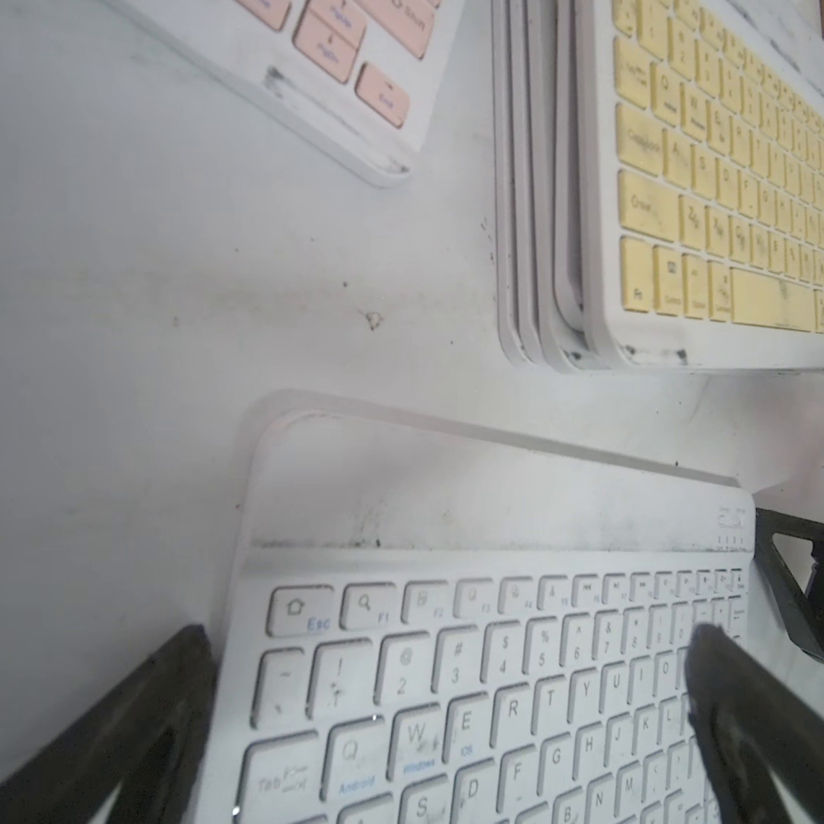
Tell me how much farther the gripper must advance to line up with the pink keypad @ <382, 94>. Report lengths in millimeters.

approximately 77 mm

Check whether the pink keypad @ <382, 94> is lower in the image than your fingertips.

no

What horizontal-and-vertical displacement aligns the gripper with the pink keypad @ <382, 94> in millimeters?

left: 17 mm; up: 93 mm

